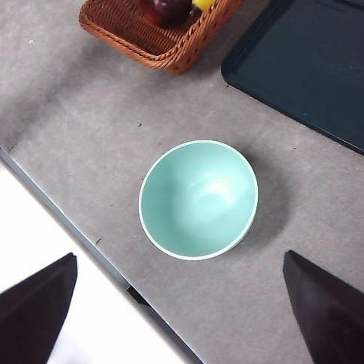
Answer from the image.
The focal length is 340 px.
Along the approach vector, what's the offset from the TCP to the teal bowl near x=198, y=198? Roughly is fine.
24 cm
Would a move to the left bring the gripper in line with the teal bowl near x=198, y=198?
no
